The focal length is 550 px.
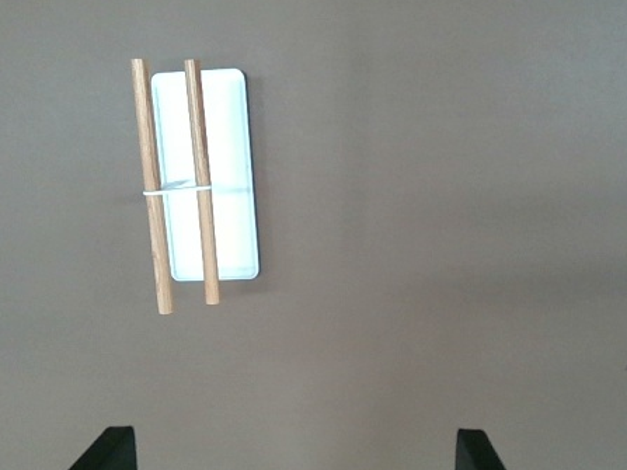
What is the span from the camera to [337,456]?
2.261ft

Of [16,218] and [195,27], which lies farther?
[16,218]

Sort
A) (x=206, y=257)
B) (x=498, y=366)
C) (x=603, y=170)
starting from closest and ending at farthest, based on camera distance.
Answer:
(x=206, y=257), (x=603, y=170), (x=498, y=366)

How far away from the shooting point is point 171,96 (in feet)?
2.047

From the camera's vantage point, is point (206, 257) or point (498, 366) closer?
point (206, 257)

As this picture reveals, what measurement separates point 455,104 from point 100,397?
569 mm

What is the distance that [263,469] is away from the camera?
0.700 m

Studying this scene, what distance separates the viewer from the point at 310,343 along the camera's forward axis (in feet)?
2.188

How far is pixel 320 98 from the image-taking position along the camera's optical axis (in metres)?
0.618

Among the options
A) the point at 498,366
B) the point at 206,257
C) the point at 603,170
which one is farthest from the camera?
the point at 498,366

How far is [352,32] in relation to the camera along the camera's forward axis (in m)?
0.604

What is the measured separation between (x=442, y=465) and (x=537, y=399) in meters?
0.147

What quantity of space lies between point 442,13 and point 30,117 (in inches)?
19.13

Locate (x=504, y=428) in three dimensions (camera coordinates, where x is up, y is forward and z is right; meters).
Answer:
(-0.244, 0.666, 0.240)

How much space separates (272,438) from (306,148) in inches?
14.56

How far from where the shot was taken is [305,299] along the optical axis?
25.91 inches

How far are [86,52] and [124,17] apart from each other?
0.060 meters

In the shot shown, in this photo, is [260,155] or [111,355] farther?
[111,355]

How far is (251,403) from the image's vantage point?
0.686m

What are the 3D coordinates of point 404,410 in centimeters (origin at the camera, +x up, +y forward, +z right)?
(-22.1, 67.2, 11.5)

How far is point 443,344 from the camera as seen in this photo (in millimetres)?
654

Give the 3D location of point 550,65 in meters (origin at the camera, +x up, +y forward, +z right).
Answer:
(0.186, 0.593, 0.260)

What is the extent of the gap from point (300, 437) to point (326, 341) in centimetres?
13.4
